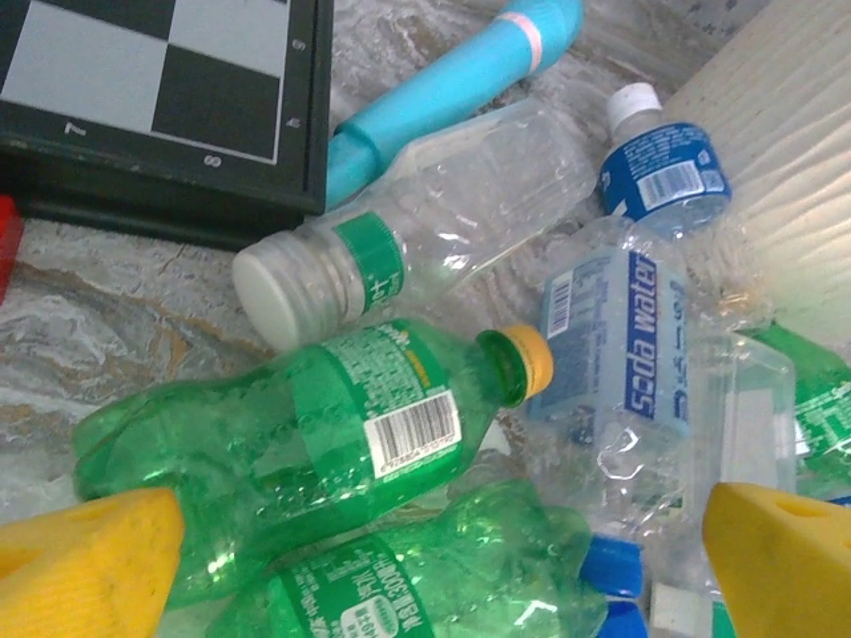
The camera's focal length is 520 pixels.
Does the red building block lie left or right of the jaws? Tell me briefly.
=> Left.
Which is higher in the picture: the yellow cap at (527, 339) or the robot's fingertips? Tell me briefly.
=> In the picture, the yellow cap at (527, 339) appears higher than the robot's fingertips.
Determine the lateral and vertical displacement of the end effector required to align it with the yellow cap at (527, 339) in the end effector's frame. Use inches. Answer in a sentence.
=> In the gripper's own frame, pointing the fingers straight at the yellow cap at (527, 339) calls for a shift of 1.4 in right and 0.9 in down.
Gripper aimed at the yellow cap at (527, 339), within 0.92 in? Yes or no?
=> No.
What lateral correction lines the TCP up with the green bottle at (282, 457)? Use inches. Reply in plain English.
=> 1.6 in left to line up with the green bottle at (282, 457).
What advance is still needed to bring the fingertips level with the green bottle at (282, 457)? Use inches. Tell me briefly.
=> 1.5 in or so.
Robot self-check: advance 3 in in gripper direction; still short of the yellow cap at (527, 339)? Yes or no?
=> Yes.
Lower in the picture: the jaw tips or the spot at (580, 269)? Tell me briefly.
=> In the picture, the jaw tips appear lower than the spot at (580, 269).
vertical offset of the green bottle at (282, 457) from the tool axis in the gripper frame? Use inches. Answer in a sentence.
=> The up/down move of the end effector in its own frame that lines it up with the green bottle at (282, 457) is 0.8 in down.
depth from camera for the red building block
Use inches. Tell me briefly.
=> Maybe 6.5 in.
